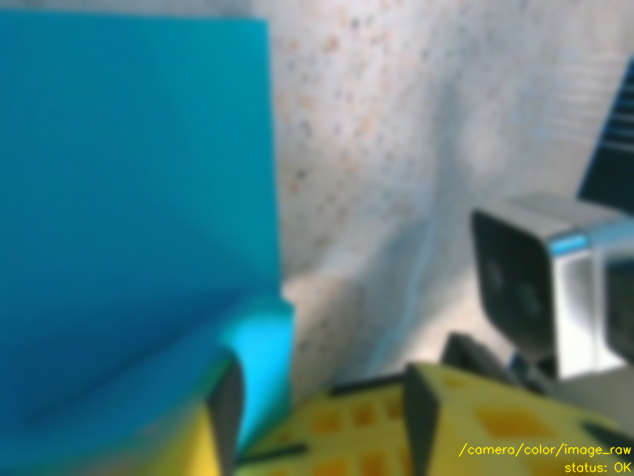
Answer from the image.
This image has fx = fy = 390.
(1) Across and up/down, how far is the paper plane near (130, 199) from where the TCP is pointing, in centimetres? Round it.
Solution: left by 3 cm, then up by 5 cm
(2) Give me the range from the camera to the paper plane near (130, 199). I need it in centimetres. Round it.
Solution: 6 cm
